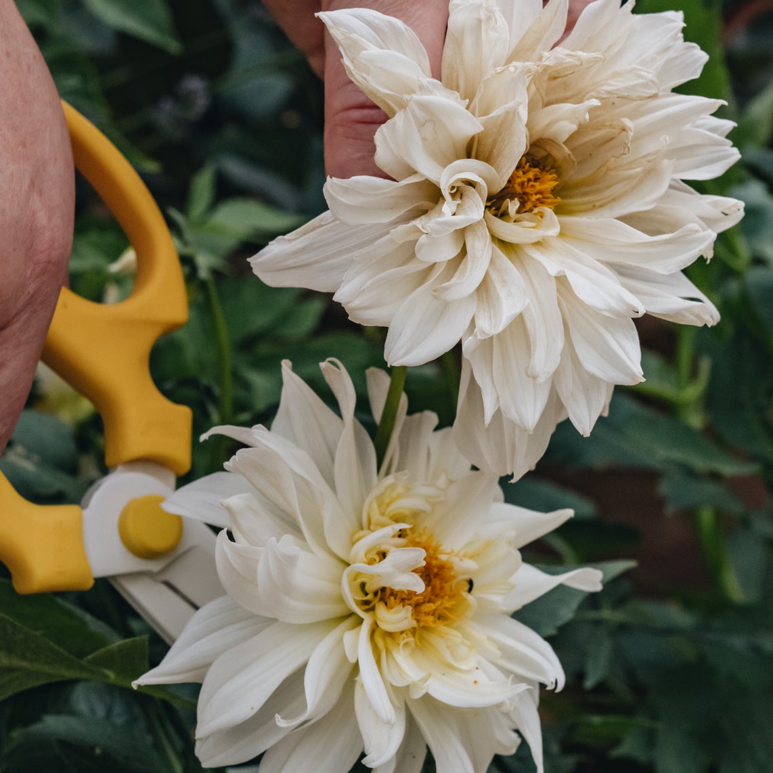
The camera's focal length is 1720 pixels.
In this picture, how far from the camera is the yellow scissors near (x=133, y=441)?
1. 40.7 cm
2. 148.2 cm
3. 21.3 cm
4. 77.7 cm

1. 40.7 cm

